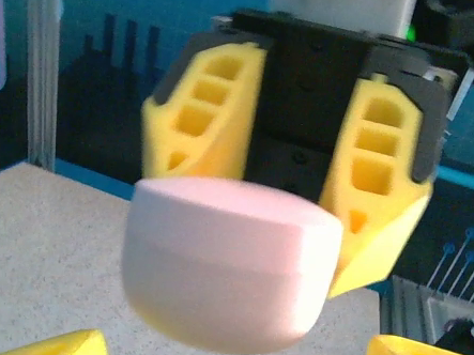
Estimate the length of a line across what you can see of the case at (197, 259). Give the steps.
Real size ≈ 3.6 cm
Edge pixels: (123, 245), (329, 286)
Apparent size = √((329 - 123)² + (286 - 245)²) = 210 px
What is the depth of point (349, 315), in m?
0.62
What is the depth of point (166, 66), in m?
0.72
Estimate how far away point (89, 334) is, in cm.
8.8
